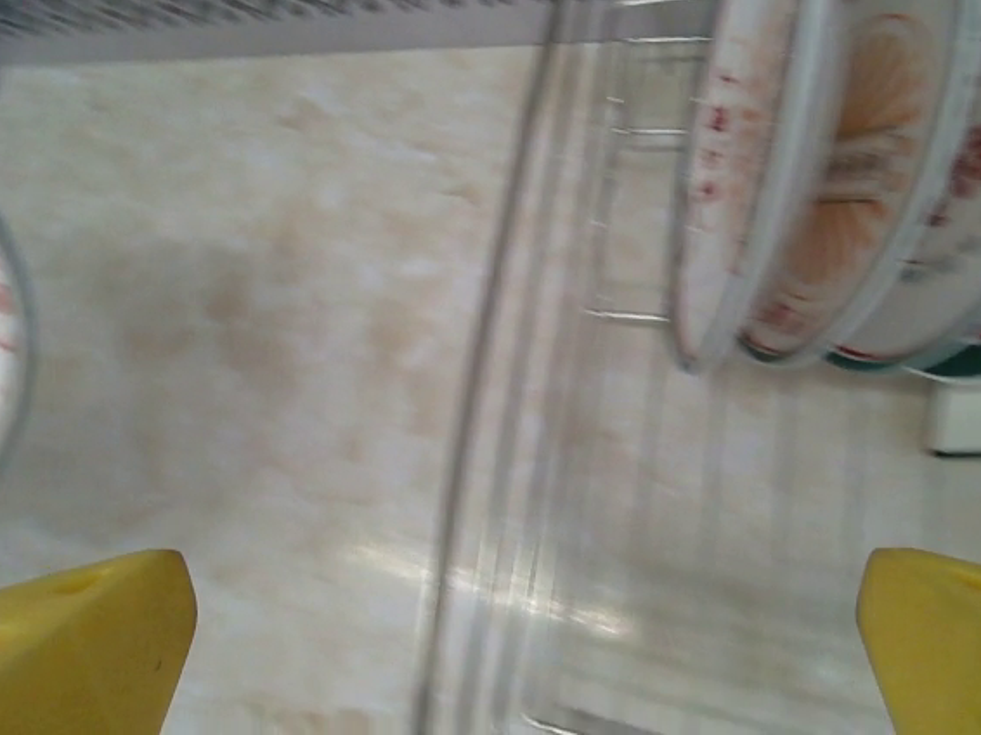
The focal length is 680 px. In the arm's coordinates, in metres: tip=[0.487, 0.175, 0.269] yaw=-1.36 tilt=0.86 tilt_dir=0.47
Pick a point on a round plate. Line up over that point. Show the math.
Round plate: pixel (782, 120)
Spot straight below the gripper: (679, 588)
Gap right in the picture ≈ 0.052 m
Gap up in the picture ≈ 0.113 m
Picture right, in the arm's axes = (cos(yaw), sin(yaw)) = (cos(-1.36), sin(-1.36)) = (0.209, -0.978)
Picture up, in the arm's axes = (-sin(yaw), cos(yaw)) = (0.978, 0.209)
Move = gap right × picture right + gap up × picture up = 0.052 × (0.209, -0.978) + 0.113 × (0.978, 0.209) = (0.121, -0.027) m
Target = tip + move = (0.487, 0.175) + (0.121, -0.027) = (0.608, 0.148) m
Distance to move = √(0.121² + (-0.027)²) = 0.124 m
Lined up before moving (within 0.02 m)? 0.124 ≥ 0.02, so no
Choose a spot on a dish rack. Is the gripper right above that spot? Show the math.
Dish rack: pixel (662, 531)
Spot straight below the gripper: (679, 588)
Gap right in the picture ≈ -0.006 m
Gap up in the picture ≈ 0.026 m
Picture right, in the arm's axes = (cos(yaw), sin(yaw)) = (cos(-1.36), sin(-1.36)) = (0.209, -0.978)
Picture up, in the arm's axes = (-sin(yaw), cos(yaw)) = (0.978, 0.209)
Move = gap right × picture right + gap up × picture up = -0.006 × (0.209, -0.978) + 0.026 × (0.978, 0.209) = (0.024, 0.011) m
Target = tip + move = (0.487, 0.175) + (0.024, 0.011) = (0.511, 0.186) m
Distance to move = √(0.024² + 0.011²) = 0.026 m
Lined up (within 0.02 m)? 0.026 ≥ 0.02, so no
